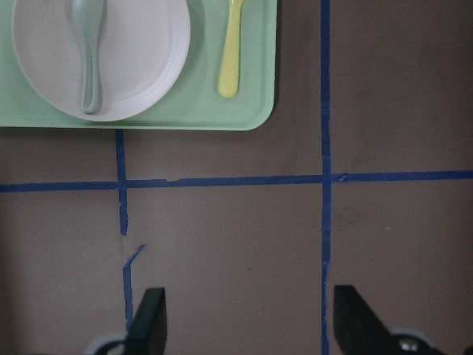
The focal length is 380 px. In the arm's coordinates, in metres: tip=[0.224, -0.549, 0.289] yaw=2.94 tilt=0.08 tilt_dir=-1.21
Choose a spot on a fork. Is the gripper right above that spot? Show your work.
Fork: at (227, 81)
Where the gripper would land: (243, 206)
Error right in the image ~ -0.016 m
Error up in the image ~ 0.148 m
Image right, in the arm's axes = (cos(yaw), sin(yaw)) = (cos(2.94), sin(2.94)) = (-0.980, 0.200)
Image up, in the arm's axes = (-sin(yaw), cos(yaw)) = (-0.200, -0.980)
Move = error right * image right + error up * image up = -0.016 * (-0.980, 0.200) + 0.148 * (-0.200, -0.980) = (-0.014, -0.148) m
Goal = tip + move = (0.224, -0.549) + (-0.014, -0.148) = (0.210, -0.697) m
Length of the move = sqrt((-0.014)**2 + (-0.148)**2) = 0.149 m
Lined up (within 0.02 m)? 0.149 >= 0.02, so no
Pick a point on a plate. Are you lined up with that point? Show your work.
Plate: at (146, 32)
Where the gripper would land: (243, 206)
Error right in the image ~ -0.109 m
Error up in the image ~ 0.206 m
Image right, in the arm's axes = (cos(yaw), sin(yaw)) = (cos(2.94), sin(2.94)) = (-0.980, 0.200)
Image up, in the arm's axes = (-sin(yaw), cos(yaw)) = (-0.200, -0.980)
Move = error right * image right + error up * image up = -0.109 * (-0.980, 0.200) + 0.206 * (-0.200, -0.980) = (0.066, -0.224) m
Goal = tip + move = (0.224, -0.549) + (0.066, -0.224) = (0.290, -0.773) m
Length of the move = sqrt(0.066**2 + (-0.224)**2) = 0.234 m
Lined up (within 0.02 m)? 0.234 >= 0.02, so no
